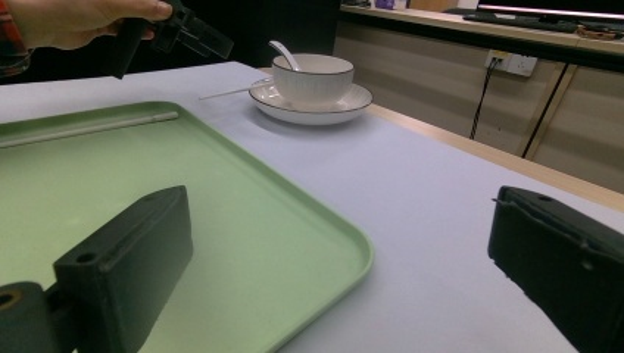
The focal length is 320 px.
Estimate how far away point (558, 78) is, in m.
1.184
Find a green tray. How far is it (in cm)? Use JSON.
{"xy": [283, 258], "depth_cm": 22.5}
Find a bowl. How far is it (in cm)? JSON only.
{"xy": [315, 86], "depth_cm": 40.5}
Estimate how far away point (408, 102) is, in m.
1.625
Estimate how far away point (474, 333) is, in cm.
19.0
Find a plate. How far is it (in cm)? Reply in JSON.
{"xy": [336, 113], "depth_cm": 40.4}
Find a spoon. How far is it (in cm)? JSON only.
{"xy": [278, 47], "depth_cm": 46.2}
